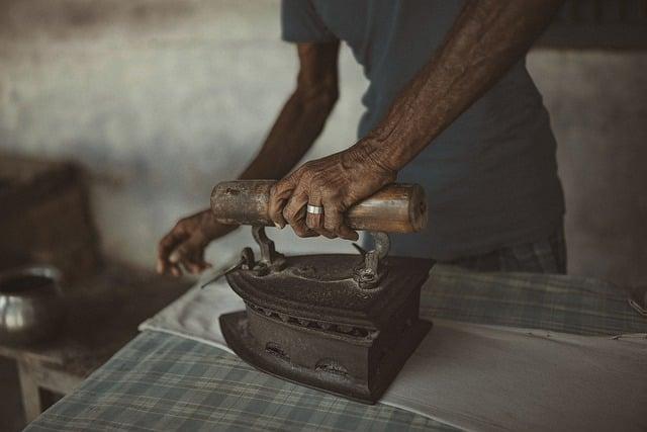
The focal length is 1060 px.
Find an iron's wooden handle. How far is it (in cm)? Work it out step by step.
Location: (359, 217)
Edge pixels: (211, 200), (426, 210)
Span in the image = √((426 - 211)² + (210 - 200)²) = 215 px
Real span ≈ 21.7 cm
Depth = focal length · real span / span in the image = 1060 · 21.7 / 215 = 107.0 cm
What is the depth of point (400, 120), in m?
1.084
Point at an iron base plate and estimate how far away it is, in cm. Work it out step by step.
Location: (318, 377)
Edge pixels: (229, 347), (399, 369)
Span in the image = √((399 - 229)² + (369 - 347)²) = 171 px
Real span ≈ 18.0 cm
Depth = focal length · real span / span in the image = 1060 · 18.0 / 171 = 111.6 cm
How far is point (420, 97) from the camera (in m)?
1.070
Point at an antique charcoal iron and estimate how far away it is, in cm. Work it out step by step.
Location: (327, 297)
Edge pixels: (211, 206), (420, 340)
Span in the image = √((420 - 211)² + (340 - 206)²) = 248 px
Real span ≈ 25.7 cm
Depth = focal length · real span / span in the image = 1060 · 25.7 / 248 = 109.8 cm
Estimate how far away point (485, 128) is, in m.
1.326
